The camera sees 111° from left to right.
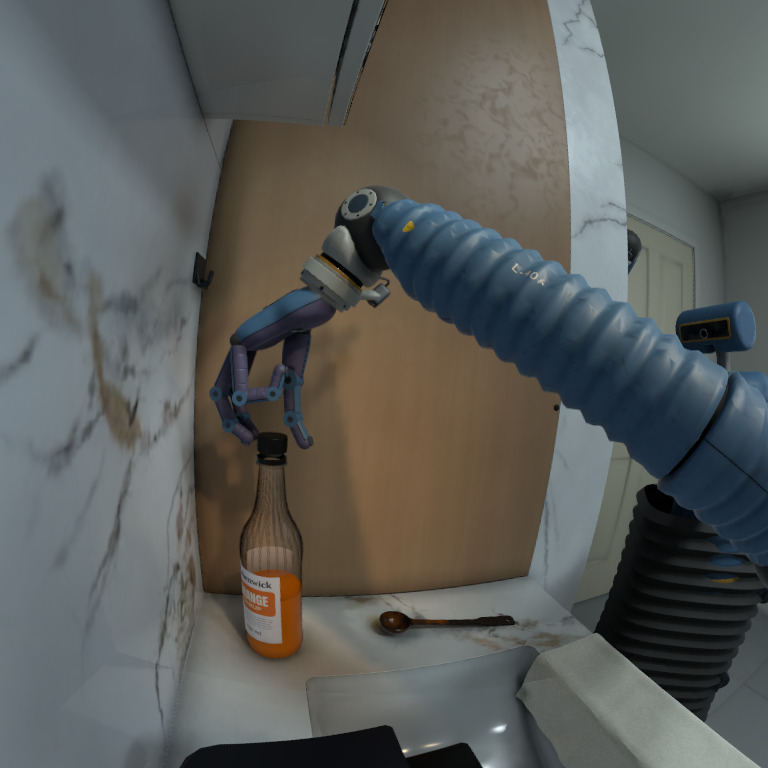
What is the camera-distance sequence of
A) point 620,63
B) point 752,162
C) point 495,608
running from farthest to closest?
point 752,162 → point 620,63 → point 495,608

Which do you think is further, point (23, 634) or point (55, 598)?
point (55, 598)

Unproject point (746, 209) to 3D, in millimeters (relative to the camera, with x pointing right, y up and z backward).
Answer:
(2243, 1080, -1538)

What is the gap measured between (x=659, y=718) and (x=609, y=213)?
31.69 inches

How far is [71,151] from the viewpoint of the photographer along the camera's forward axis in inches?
4.98

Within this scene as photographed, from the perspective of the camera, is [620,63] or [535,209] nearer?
[535,209]

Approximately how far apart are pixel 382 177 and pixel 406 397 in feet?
1.048

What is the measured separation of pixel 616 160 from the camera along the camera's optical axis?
0.616 m

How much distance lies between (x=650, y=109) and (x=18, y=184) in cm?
210.0

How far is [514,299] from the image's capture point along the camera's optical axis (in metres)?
0.246

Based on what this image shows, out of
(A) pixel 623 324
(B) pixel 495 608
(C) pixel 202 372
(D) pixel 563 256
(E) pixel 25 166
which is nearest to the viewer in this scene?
(E) pixel 25 166

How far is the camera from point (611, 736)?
25.7 centimetres

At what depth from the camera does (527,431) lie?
610 mm

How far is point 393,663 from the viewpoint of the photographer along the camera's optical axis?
0.414m

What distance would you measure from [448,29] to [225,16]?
0.555 m

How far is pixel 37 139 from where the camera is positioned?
0.098 metres

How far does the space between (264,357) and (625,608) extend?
100.3 cm

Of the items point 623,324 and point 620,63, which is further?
point 620,63

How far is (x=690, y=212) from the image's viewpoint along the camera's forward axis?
166.8 centimetres

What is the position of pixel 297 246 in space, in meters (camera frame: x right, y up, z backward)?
(-0.116, 0.184, -0.498)

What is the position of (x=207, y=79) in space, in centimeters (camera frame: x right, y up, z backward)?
(-15.8, 27.3, -25.5)

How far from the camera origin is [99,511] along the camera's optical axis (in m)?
0.202

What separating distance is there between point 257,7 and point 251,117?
6.47 inches
